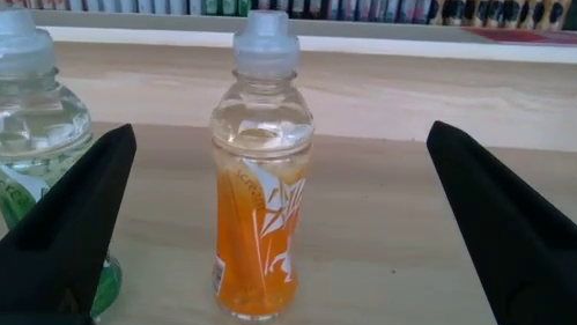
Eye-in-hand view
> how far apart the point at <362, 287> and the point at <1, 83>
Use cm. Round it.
approx 34cm
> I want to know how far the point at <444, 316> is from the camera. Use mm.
Its depth is about 363mm.
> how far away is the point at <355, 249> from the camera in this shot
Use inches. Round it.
Somewhere near 17in.
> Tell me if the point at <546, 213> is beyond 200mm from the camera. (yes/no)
No.
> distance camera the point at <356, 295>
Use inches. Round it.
15in or so.
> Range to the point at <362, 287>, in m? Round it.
0.38m from the camera.
